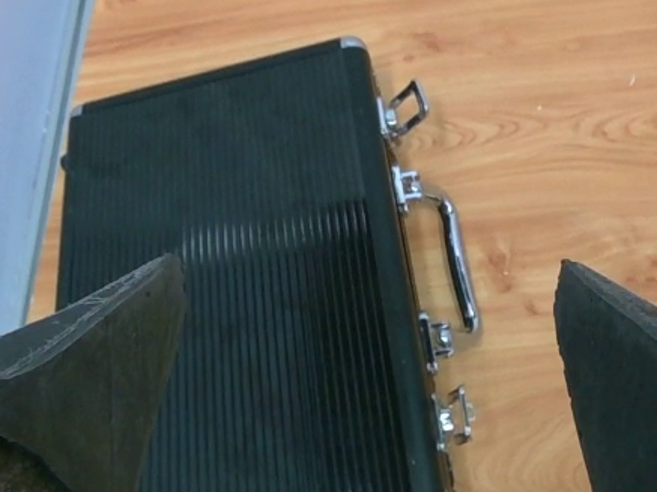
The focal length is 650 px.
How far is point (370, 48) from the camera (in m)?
0.487
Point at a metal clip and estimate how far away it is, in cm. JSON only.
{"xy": [451, 432], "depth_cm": 31.8}
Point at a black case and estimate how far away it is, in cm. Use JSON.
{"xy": [230, 163], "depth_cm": 38.9}
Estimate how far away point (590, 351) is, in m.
0.125
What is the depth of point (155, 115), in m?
0.415
